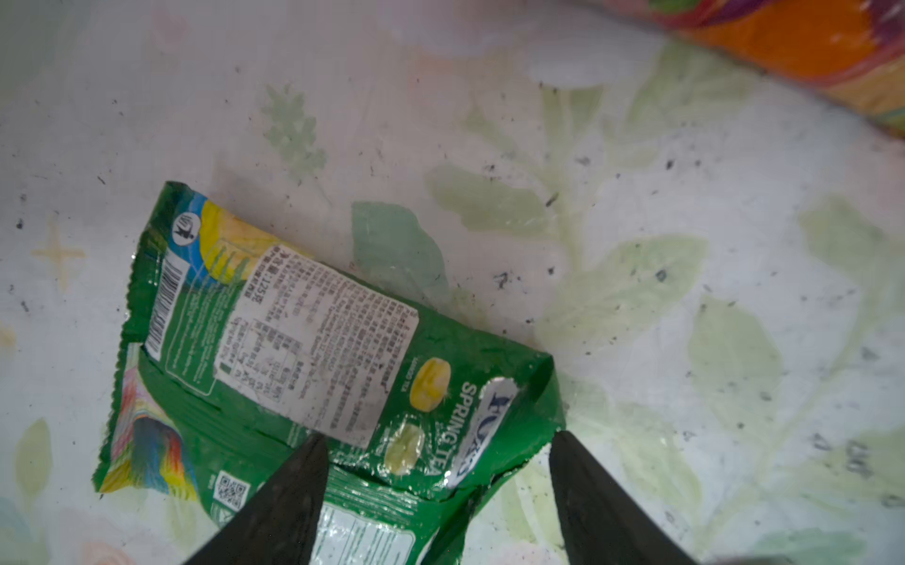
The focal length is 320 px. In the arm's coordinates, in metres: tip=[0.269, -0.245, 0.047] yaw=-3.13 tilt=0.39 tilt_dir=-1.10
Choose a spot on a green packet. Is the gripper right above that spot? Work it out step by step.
Green packet: at (265, 348)
Where the gripper would land: (444, 430)
Offset right in the picture ~ -0.062 m
Offset up in the picture ~ 0.025 m
Picture right, in the arm's axes = (cos(yaw), sin(yaw)) = (cos(-3.13), sin(-3.13)) = (-1.000, -0.012)
Picture up, in the arm's axes = (-sin(yaw), cos(yaw)) = (0.012, -1.000)
Move = offset right * picture right + offset up * picture up = -0.062 * (-1.000, -0.012) + 0.025 * (0.012, -1.000) = (0.062, -0.024) m
New position = tip + move = (0.269, -0.245) + (0.062, -0.024) = (0.331, -0.269) m
Length of the move = sqrt(0.062**2 + (-0.024)**2) = 0.066 m
Lined up (within 0.02 m)? 0.066 >= 0.02, so no
